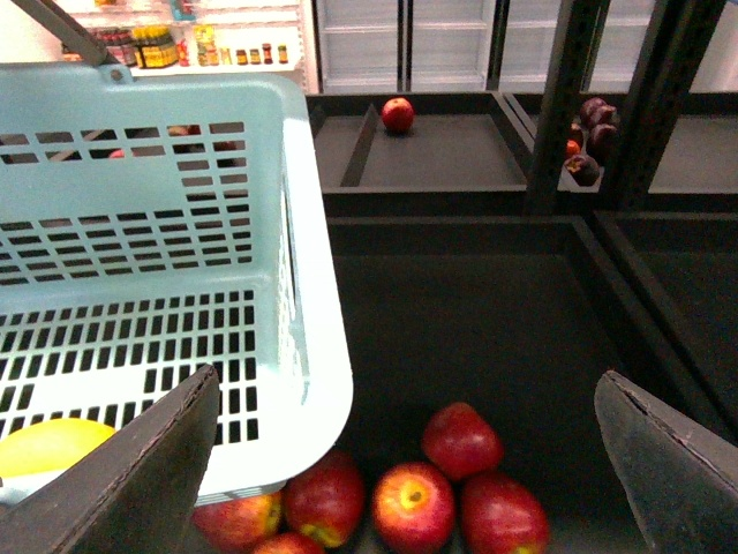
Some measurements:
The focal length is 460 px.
I'm wondering how far the apples at (461, 439) is from the surface at (59, 312). Round it.
=> Close to 16 inches.
I'm wondering how far the surface at (247, 204) is from the surface at (205, 419). Round it.
=> Close to 13 inches.
I'm wondering how far the surface at (31, 260) is from the surface at (29, 158). Round it.
=> Close to 4 inches.
I'm wondering how far the surface at (10, 111) is from the surface at (260, 217). Round it.
=> Close to 7 inches.
Given the apples at (461, 439) and the surface at (205, 419), return the one closer to the camera.
=> I'd say the surface at (205, 419).
From the camera's point of view, is the surface at (10, 111) or the surface at (59, 312) farther away?
=> It would be the surface at (59, 312).
